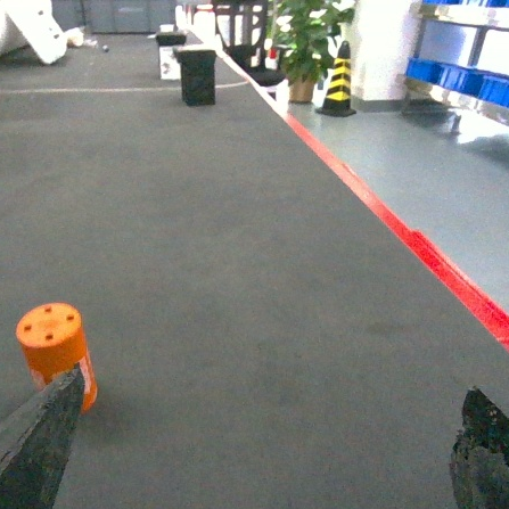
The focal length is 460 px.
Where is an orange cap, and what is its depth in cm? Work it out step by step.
Pixel: (55, 347)
Opposite edges: (24, 352), (82, 329)
Size in pixels = √((82 - 24)² + (352 - 329)²) = 62 px
Real size ≈ 4.1 cm
Depth = focal length × real size / size in pixels = 460 × 4.1 / 62 = 30.4 cm
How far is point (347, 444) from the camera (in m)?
0.340
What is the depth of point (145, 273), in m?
0.529
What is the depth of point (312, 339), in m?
0.435
